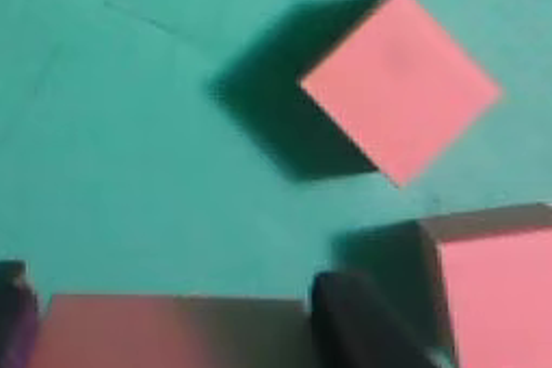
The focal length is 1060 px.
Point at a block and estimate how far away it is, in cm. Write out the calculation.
Pixel: (397, 85)
Endpoints: (347, 35), (451, 139)
Apparent span = sqrt((451 - 347)**2 + (139 - 35)**2) = 147 px
Real span ~ 3.1 cm
Depth = focal length * real span / apparent span = 1060 * 3.1 / 147 = 22.4 cm
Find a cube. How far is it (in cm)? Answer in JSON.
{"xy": [511, 265], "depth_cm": 22.3}
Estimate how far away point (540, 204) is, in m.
0.24
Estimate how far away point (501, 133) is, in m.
0.24
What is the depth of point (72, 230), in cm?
25.4
